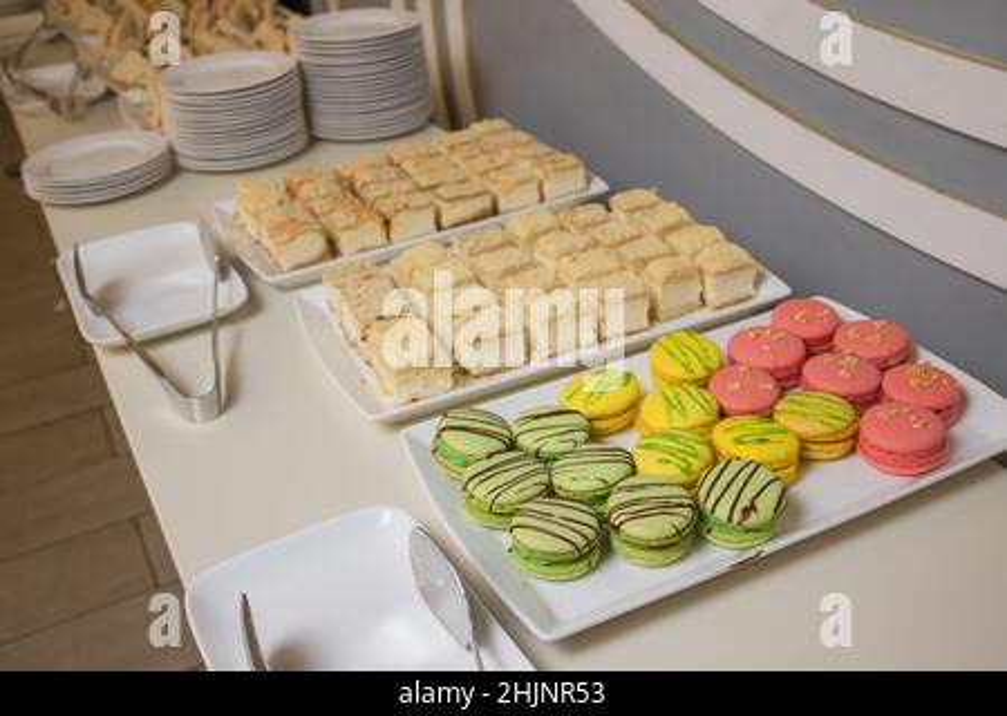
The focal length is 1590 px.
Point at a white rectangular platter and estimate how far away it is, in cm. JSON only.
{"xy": [480, 388], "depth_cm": 95.5}
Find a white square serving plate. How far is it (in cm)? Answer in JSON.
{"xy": [334, 605], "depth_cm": 82.5}
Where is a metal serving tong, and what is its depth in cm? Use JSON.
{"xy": [171, 388], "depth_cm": 96.5}
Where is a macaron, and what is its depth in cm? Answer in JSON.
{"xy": [652, 520], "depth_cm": 80.2}
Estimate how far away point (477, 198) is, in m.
1.16
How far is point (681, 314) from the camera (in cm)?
101.9
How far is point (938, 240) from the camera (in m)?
0.91
